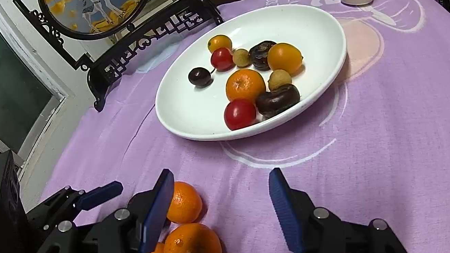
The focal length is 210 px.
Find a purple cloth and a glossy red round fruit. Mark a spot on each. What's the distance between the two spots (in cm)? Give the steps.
Purple cloth: pixel (399, 142), depth ≈ 12.3 cm
Glossy red round fruit: pixel (239, 114), depth ≈ 17.7 cm
Gap in the image plane ≈ 12.8 cm
Depth gap = 17.7 − 12.3 = 5.4 cm
Straight-line distance = √(gap in the image plane² + depth gap²) = √(12.8² + 5.4²) = 13.9 cm
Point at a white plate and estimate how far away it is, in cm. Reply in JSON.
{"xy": [190, 111], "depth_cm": 26.9}
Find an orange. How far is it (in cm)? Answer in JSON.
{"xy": [192, 247], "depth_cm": 12.7}
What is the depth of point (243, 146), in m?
0.20
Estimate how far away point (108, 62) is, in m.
0.49
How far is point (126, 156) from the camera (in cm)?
28.7
